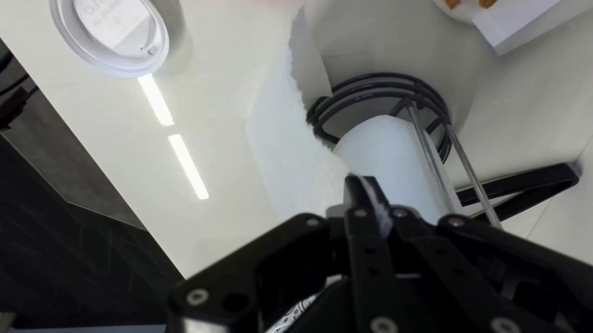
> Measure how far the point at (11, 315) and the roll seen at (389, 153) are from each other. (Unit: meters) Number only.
3.979
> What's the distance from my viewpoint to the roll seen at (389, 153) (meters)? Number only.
0.275
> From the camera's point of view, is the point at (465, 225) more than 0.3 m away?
no
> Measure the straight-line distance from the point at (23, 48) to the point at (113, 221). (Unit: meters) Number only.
1.923
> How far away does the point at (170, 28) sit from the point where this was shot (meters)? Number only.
0.304
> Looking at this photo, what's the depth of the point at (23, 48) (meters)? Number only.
0.319
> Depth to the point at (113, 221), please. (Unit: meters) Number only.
1.998
